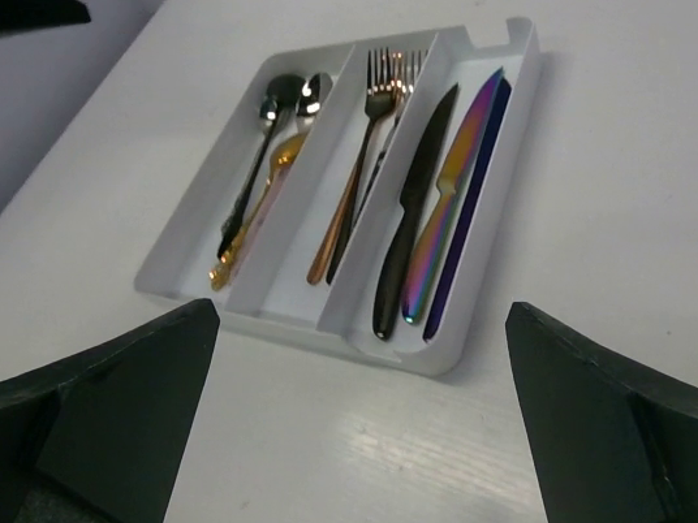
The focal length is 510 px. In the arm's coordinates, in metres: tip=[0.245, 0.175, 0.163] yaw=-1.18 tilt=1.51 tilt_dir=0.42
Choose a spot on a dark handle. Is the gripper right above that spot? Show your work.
Dark handle: at (395, 268)
Going straight down, the gripper lands at: (498, 443)
Gap right in the image ≈ -0.049 m
Gap up in the image ≈ 0.112 m
Image right, in the arm's axes = (cos(yaw), sin(yaw)) = (cos(-1.18), sin(-1.18)) = (0.381, -0.925)
Image up, in the arm's axes = (-sin(yaw), cos(yaw)) = (0.925, 0.381)
Move = gap right × image right + gap up × image up = -0.049 × (0.381, -0.925) + 0.112 × (0.925, 0.381) = (0.085, 0.088) m
Target = tip + move = (0.245, 0.175) + (0.085, 0.088) = (0.330, 0.263) m
Length of the move = √(0.085² + 0.088²) = 0.122 m
Lined up (within 0.02 m)? 0.122 ≥ 0.02, so no
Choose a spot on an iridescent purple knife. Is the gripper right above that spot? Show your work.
Iridescent purple knife: at (469, 134)
Going straight down, the gripper lands at: (498, 443)
Gap right in the image ≈ 0.011 m (measured parallel to the ground, though from here the point appears left of the landing spot)
Gap up in the image ≈ 0.211 m
Image right, in the arm's axes = (cos(yaw), sin(yaw)) = (cos(-1.18), sin(-1.18)) = (0.381, -0.925)
Image up, in the arm's axes = (-sin(yaw), cos(yaw)) = (0.925, 0.381)
Move = gap right × image right + gap up × image up = 0.011 × (0.381, -0.925) + 0.211 × (0.925, 0.381) = (0.199, 0.070) m
Target = tip + move = (0.245, 0.175) + (0.199, 0.070) = (0.444, 0.245) m
Length of the move = √(0.199² + 0.070²) = 0.211 m
Lined up (within 0.02 m)? 0.211 ≥ 0.02, so no
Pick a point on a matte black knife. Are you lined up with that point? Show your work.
Matte black knife: at (417, 184)
Going straight down, the gripper lands at: (498, 443)
Gap right in the image ≈ -0.030 m
Gap up in the image ≈ 0.178 m
Image right, in the arm's axes = (cos(yaw), sin(yaw)) = (cos(-1.18), sin(-1.18)) = (0.381, -0.925)
Image up, in the arm's axes = (-sin(yaw), cos(yaw)) = (0.925, 0.381)
Move = gap right × image right + gap up × image up = -0.030 × (0.381, -0.925) + 0.178 × (0.925, 0.381) = (0.153, 0.096) m
Target = tip + move = (0.245, 0.175) + (0.153, 0.096) = (0.398, 0.271) m
Length of the move = √(0.153² + 0.096²) = 0.181 m
Lined up (within 0.02 m)? 0.181 ≥ 0.02, so no
